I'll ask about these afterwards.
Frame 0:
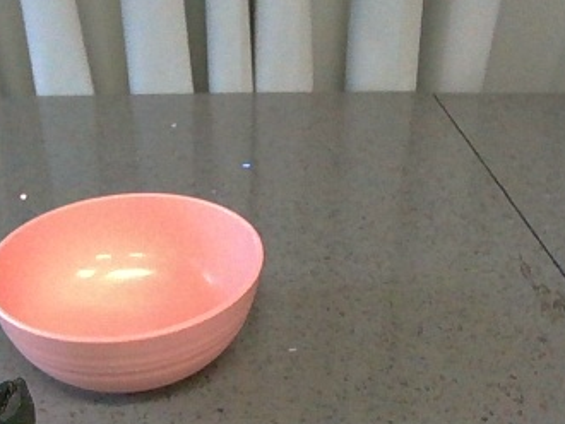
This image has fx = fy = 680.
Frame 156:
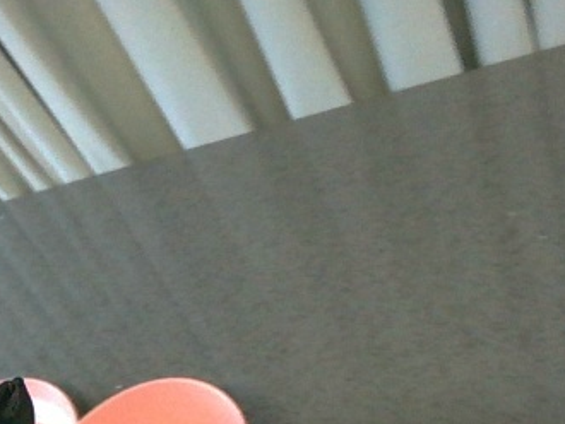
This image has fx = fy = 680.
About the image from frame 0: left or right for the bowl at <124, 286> left
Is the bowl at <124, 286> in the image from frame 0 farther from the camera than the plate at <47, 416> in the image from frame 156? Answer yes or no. no
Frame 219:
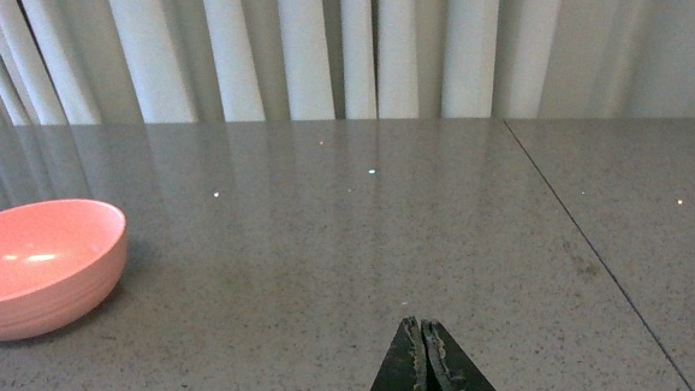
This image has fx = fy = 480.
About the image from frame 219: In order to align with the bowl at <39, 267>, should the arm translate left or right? left
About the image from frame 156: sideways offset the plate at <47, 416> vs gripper 6 inches to the left
